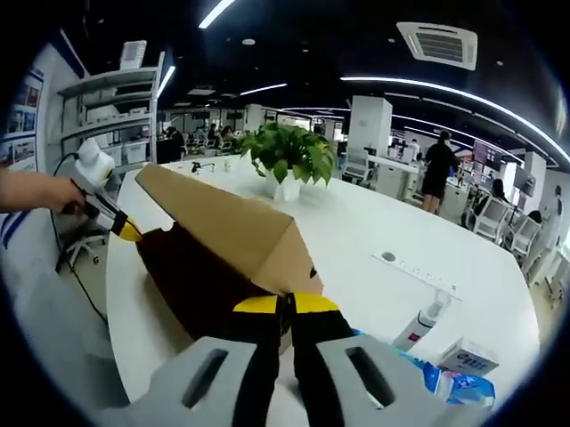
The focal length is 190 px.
**What's the camera depth reading for the point at (352, 71)? Report lengths in millimeters.**
about 3019 millimetres

**What's the camera depth reading for the potted plant @ (287, 156)? Report lengths in millimeters.**
about 613 millimetres

**What's the camera depth reading for the small bottle @ (428, 321)? Report lengths in millimeters.**
about 150 millimetres

**What's the camera depth reading for the point at (311, 240)? Report lengths in millimeters.**
about 480 millimetres

**What's the camera depth reading for the point at (345, 55)? Report lengths in millimeters.**
about 2390 millimetres

**What's the camera depth reading for the point at (362, 69)? Report lengths in millimeters.**
about 2813 millimetres

**If I'm looking through this camera, how far away is the point at (289, 197)? Report lengths in millimeters.**
about 726 millimetres

**Pick the farther one: the point at (382, 147) or the point at (126, 237).**
the point at (382, 147)

